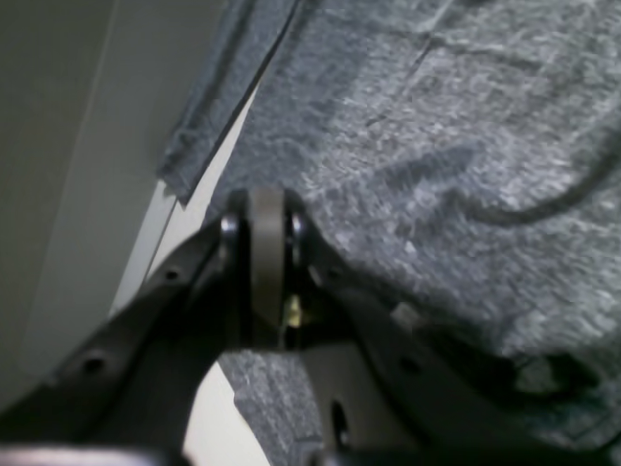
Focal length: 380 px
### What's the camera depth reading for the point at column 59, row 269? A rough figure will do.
~442mm.

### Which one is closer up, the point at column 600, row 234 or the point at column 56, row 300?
The point at column 600, row 234.

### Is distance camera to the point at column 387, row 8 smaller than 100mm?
Nope.

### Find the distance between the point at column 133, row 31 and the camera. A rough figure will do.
~354mm.

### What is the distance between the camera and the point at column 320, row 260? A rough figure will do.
~95mm.

